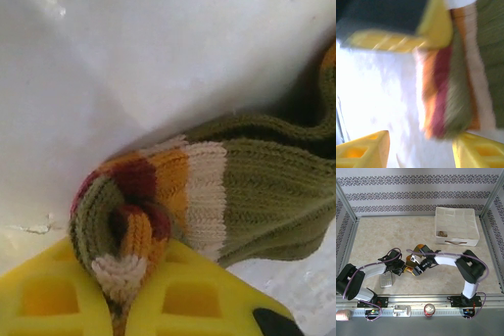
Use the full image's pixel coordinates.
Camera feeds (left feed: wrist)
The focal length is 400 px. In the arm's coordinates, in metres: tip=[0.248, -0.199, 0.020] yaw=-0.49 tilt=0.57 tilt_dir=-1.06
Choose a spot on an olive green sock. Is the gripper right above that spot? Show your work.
Olive green sock: at (276, 194)
Spot straight below the gripper: (99, 226)
Error right in the picture ~ 0.036 m
Error up in the picture ~ 0.013 m
Picture right, in the arm's axes = (cos(yaw), sin(yaw)) = (cos(-0.49), sin(-0.49)) = (0.882, -0.471)
Picture up, in the arm's axes = (-sin(yaw), cos(yaw)) = (0.471, 0.882)
Move = error right * picture right + error up * picture up = 0.036 * (0.882, -0.471) + 0.013 * (0.471, 0.882) = (0.038, -0.005) m
Goal = tip + move = (0.248, -0.199) + (0.038, -0.005) = (0.286, -0.204) m
Length of the move = sqrt(0.038**2 + (-0.005)**2) = 0.038 m
Lined up (within 0.02 m)? 0.038 >= 0.02, so no
